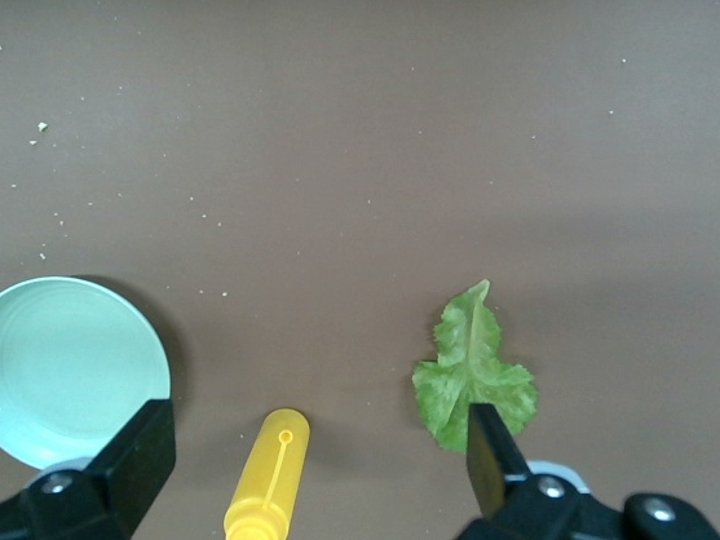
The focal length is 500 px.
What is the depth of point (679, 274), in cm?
47.0
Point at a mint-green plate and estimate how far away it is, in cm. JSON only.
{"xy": [63, 358], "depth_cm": 48.4}
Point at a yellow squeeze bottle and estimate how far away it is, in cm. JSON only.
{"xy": [259, 514], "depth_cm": 35.4}
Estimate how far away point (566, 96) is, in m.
0.448
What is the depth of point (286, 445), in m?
0.429
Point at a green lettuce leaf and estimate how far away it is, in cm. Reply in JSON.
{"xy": [465, 375], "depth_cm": 47.6}
